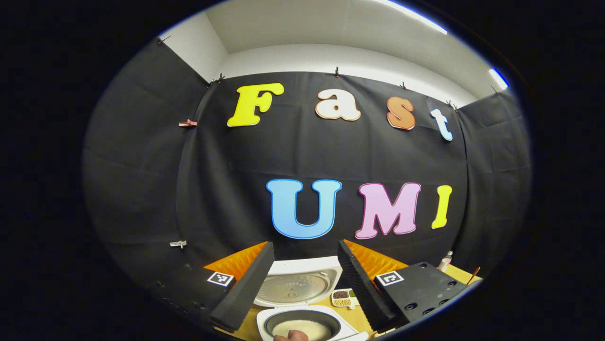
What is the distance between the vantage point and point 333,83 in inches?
28.65

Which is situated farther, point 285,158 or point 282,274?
point 285,158

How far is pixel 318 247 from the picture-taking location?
0.602 meters

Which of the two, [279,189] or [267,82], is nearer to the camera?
[279,189]

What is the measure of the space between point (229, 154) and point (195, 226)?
0.469 m

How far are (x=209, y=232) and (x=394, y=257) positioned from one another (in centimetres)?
94.7

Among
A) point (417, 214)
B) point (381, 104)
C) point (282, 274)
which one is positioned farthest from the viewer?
point (381, 104)

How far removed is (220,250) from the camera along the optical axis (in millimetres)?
597

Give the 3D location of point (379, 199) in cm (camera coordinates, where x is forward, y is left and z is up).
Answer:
(61.6, -34.4, -13.0)

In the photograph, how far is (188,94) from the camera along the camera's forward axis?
57.2 cm

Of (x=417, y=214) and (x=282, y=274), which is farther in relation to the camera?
(x=417, y=214)

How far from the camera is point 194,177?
2.102ft

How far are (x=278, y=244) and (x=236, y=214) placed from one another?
0.245 metres

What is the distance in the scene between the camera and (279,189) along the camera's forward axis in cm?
64.2

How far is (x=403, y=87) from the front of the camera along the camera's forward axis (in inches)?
26.98

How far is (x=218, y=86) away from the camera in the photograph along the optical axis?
728 millimetres

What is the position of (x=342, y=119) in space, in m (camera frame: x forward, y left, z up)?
(0.687, -0.192, 0.307)

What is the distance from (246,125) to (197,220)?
0.612 metres

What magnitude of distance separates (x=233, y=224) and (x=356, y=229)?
1.867ft

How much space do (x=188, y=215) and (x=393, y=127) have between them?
3.917 ft

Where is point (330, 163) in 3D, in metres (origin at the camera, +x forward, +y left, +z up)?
(0.657, -0.119, 0.053)

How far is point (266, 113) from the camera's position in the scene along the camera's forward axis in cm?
68.8

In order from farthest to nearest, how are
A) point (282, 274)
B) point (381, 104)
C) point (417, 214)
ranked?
point (381, 104), point (417, 214), point (282, 274)
